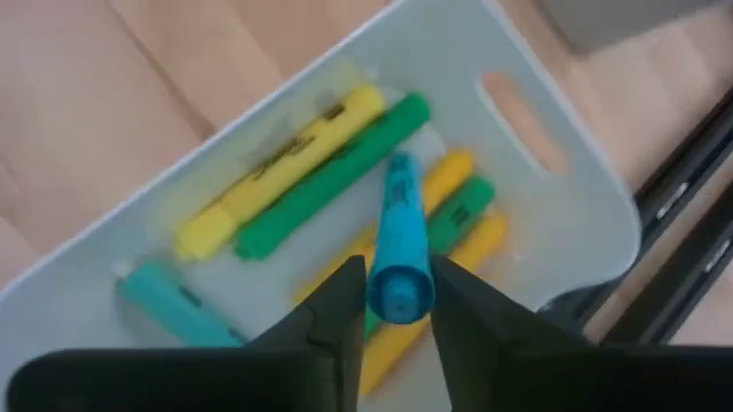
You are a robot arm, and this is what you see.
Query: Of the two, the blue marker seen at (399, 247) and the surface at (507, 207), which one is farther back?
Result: The surface at (507, 207) is deeper.
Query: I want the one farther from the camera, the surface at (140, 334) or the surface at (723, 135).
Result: The more distant is the surface at (723, 135).
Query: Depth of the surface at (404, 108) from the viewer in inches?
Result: 7.9 in.
